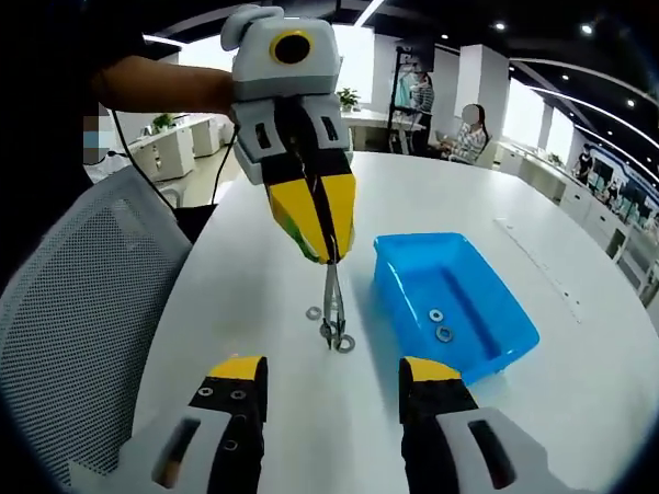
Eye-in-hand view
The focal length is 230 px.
What is the depth value of the point at (387, 260) in cm? Number only.
21.4
How far back from the lens is the point at (352, 429) in cm? Number only.
13.3
Taking 30 cm as the threshold, is the point at (326, 93) beyond it from the camera?
no
depth from camera for the point at (490, 102)
I need it in cm. Number only.
268.3
